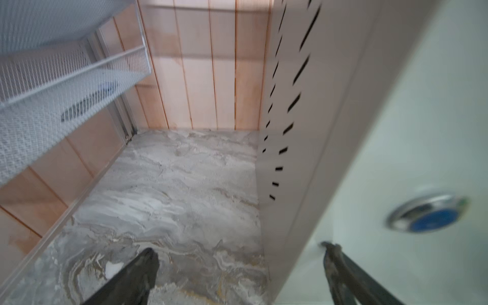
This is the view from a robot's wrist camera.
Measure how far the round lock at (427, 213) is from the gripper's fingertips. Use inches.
Approximately 3.4 in.
